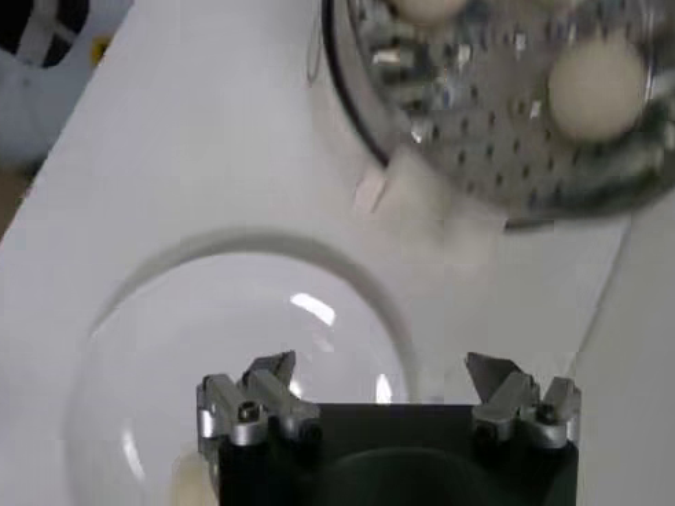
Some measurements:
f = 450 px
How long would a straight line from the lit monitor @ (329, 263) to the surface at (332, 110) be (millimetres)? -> not in the image
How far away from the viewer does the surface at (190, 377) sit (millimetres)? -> 435
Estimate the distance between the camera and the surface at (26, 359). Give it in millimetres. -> 412
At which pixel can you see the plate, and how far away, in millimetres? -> (193, 330), 434 mm
